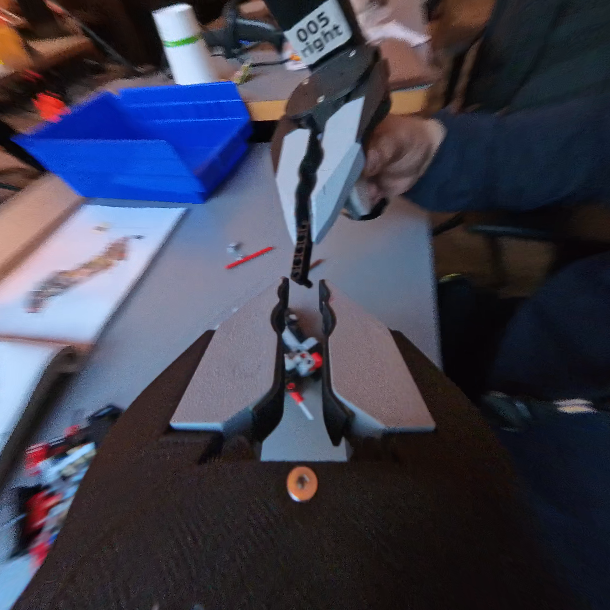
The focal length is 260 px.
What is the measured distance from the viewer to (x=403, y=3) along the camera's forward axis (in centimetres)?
72.5

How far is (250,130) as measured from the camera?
481 mm

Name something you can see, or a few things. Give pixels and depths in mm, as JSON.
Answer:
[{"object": "white printed label", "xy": [318, 33], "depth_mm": 181}]

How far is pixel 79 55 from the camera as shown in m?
1.658

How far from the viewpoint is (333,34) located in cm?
18.1

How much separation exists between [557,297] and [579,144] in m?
0.162

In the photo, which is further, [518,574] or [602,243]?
[602,243]

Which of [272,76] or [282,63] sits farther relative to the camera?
[282,63]

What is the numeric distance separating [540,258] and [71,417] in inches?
60.59

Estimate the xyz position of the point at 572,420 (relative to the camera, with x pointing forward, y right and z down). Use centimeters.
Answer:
(17.1, 17.9, 7.7)

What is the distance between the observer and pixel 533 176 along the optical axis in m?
0.275

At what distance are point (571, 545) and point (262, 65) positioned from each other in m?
0.852

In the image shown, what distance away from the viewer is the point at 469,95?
35.20 inches

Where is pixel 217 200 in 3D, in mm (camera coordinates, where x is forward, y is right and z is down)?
(417, -143, -170)

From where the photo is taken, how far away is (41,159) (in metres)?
0.412

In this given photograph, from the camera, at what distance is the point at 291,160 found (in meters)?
0.181

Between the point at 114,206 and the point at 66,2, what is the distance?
4.393m

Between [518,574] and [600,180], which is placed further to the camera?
[600,180]
